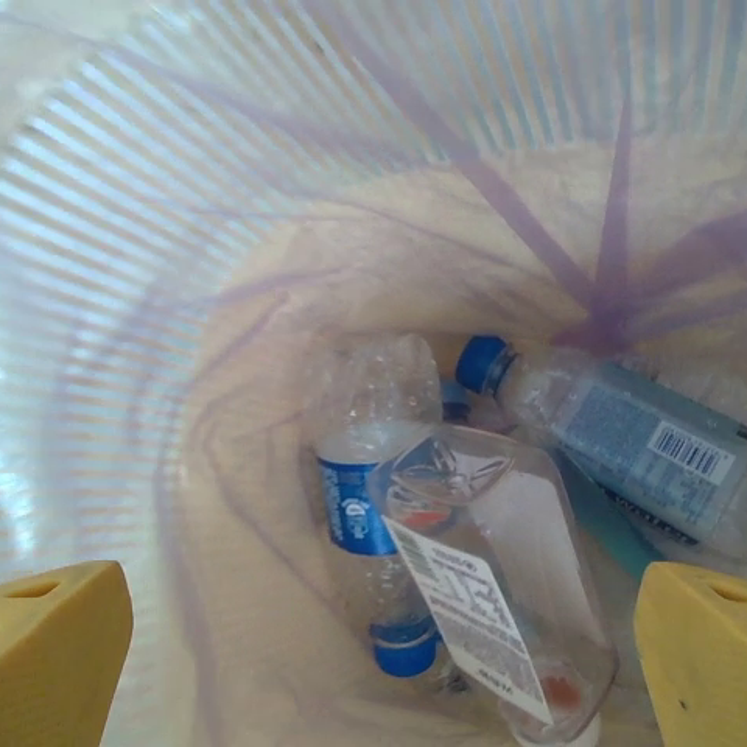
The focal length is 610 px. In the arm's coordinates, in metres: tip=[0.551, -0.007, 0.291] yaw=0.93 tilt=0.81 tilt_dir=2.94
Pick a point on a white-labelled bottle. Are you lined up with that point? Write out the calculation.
White-labelled bottle: at (490, 578)
Going straight down, the gripper lands at: (546, 553)
Gap right in the picture ~ -0.015 m
Gap up in the picture ~ -0.008 m
Picture right, in the arm's axes = (cos(yaw), sin(yaw)) = (cos(0.93), sin(0.93)) = (0.598, 0.802)
Picture up, in the arm's axes = (-sin(yaw), cos(yaw)) = (-0.802, 0.598)
Move = gap right * picture right + gap up * picture up = -0.015 * (0.598, 0.802) + (-0.008) * (-0.802, 0.598) = (-0.003, -0.017) m
Target = tip + move = (0.551, -0.007) + (-0.003, -0.017) = (0.548, -0.024) m
Length of the move = sqrt((-0.003)**2 + (-0.017)**2) = 0.017 m
Lined up (within 0.02 m)? 0.017 < 0.02, so yes
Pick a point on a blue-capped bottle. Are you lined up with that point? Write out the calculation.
Blue-capped bottle: at (631, 444)
Going straight down, the gripper lands at: (546, 553)
Gap right in the picture ~ 0.030 m
Gap up in the picture ~ 0.046 m
Picture right, in the arm's axes = (cos(yaw), sin(yaw)) = (cos(0.93), sin(0.93)) = (0.598, 0.802)
Picture up, in the arm's axes = (-sin(yaw), cos(yaw)) = (-0.802, 0.598)
Move = gap right * picture right + gap up * picture up = 0.030 * (0.598, 0.802) + 0.046 * (-0.802, 0.598) = (-0.019, 0.052) m
Target = tip + move = (0.551, -0.007) + (-0.019, 0.052) = (0.532, 0.045) m
Length of the move = sqrt((-0.019)**2 + 0.052**2) = 0.055 m
Lined up (within 0.02 m)? 0.055 >= 0.02, so no
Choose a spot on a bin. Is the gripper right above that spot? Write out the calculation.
Bin: at (119, 312)
Going straight down, the gripper lands at: (546, 553)
Gap right in the picture ~ -0.098 m
Gap up in the picture ~ 0.069 m
Picture right, in the arm's axes = (cos(yaw), sin(yaw)) = (cos(0.93), sin(0.93)) = (0.598, 0.802)
Picture up, in the arm's axes = (-sin(yaw), cos(yaw)) = (-0.802, 0.598)
Move = gap right * picture right + gap up * picture up = -0.098 * (0.598, 0.802) + 0.069 * (-0.802, 0.598) = (-0.114, -0.037) m
Target = tip + move = (0.551, -0.007) + (-0.114, -0.037) = (0.437, -0.044) m
Length of the move = sqrt((-0.114)**2 + (-0.037)**2) = 0.120 m
Lined up (within 0.02 m)? 0.120 >= 0.02, so no
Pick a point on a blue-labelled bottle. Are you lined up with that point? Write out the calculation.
Blue-labelled bottle: at (352, 498)
Going straight down, the gripper lands at: (546, 553)
Gap right in the picture ~ -0.074 m
Gap up in the picture ~ 0.019 m
Picture right, in the arm's axes = (cos(yaw), sin(yaw)) = (cos(0.93), sin(0.93)) = (0.598, 0.802)
Picture up, in the arm's axes = (-sin(yaw), cos(yaw)) = (-0.802, 0.598)
Move = gap right * picture right + gap up * picture up = -0.074 * (0.598, 0.802) + 0.019 * (-0.802, 0.598) = (-0.059, -0.048) m
Target = tip + move = (0.551, -0.007) + (-0.059, -0.048) = (0.492, -0.055) m
Length of the move = sqrt((-0.059)**2 + (-0.048)**2) = 0.076 m
Lined up (within 0.02 m)? 0.076 >= 0.02, so no
